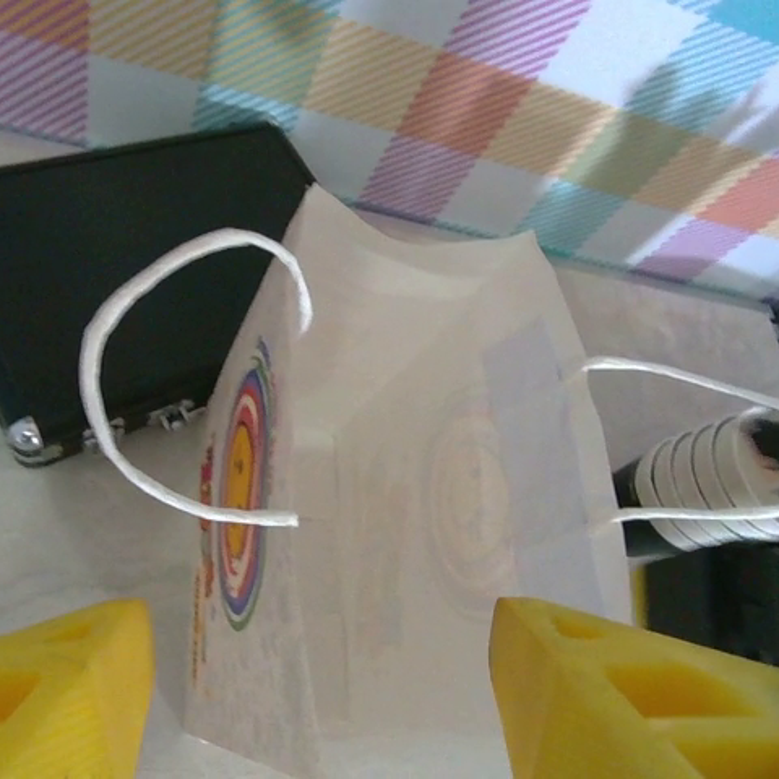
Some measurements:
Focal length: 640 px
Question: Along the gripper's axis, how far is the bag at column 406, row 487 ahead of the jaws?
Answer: 251 millimetres

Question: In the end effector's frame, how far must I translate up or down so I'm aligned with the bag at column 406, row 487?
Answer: 147 millimetres down

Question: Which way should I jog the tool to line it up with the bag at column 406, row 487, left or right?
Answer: right

